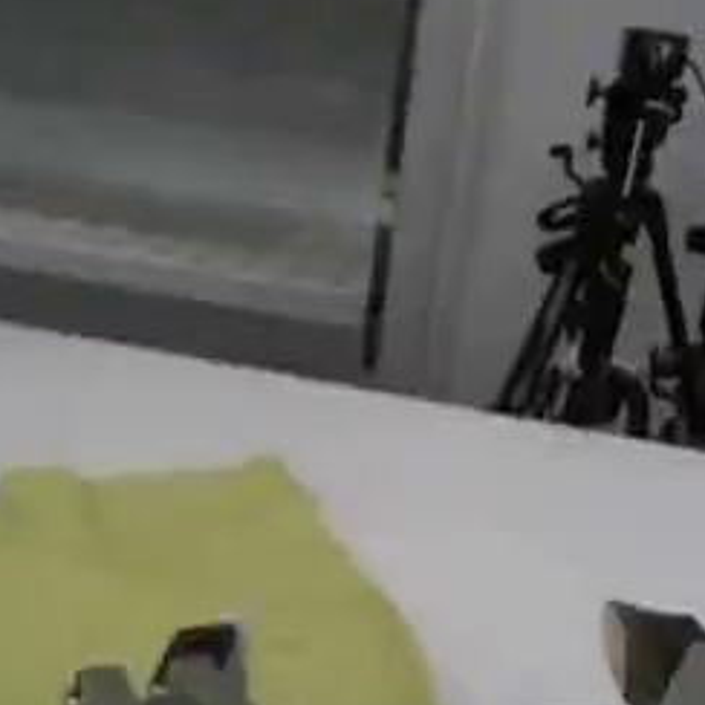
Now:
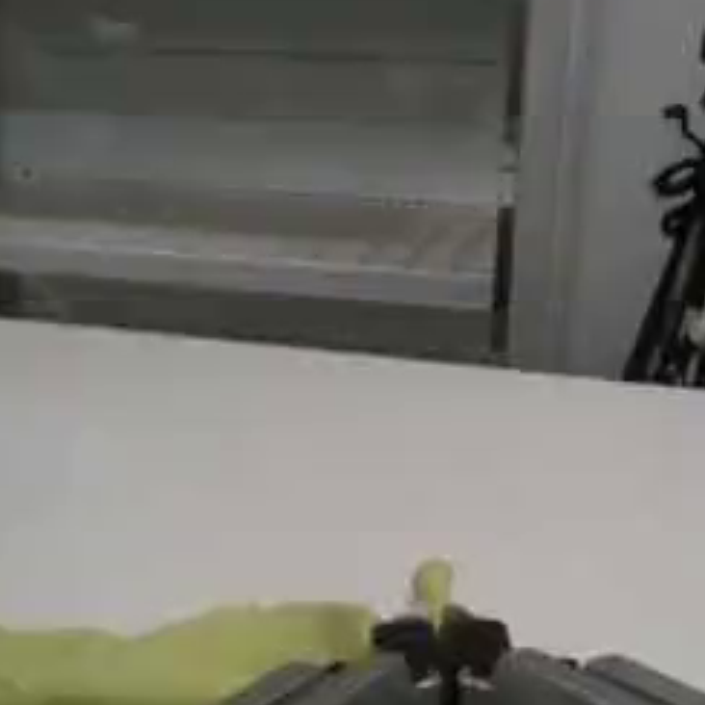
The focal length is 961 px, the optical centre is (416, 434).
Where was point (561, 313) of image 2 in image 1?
[435, 335]
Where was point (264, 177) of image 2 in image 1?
[155, 175]
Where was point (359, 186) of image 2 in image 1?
[251, 193]
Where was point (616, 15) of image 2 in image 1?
[516, 53]
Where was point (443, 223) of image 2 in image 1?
[323, 237]
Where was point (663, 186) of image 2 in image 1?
[547, 221]
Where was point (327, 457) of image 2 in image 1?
[162, 457]
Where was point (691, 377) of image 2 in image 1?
[559, 408]
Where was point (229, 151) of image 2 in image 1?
[122, 145]
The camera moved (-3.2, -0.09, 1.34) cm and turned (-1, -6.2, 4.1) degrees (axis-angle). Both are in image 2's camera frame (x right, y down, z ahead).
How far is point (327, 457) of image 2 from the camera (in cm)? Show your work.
Same point in image 1: (162, 457)
Lens distortion: small
Without the rotation = (162, 457) rotated by (1, 6.2, -4.1) degrees = (272, 454)
Shift in x = 272 - 327 = -55 px
Pixels from centre = 272 - 416 = -144 px
Depth = (focal length * move right - pixels from centre * move ahead) / shift = (961 * (-3.2) - (-144) * 1.34) / (-55) = (-3075.2 - (-192.96)) / (-55) = -2882.24 / (-55) = 52.4 cm
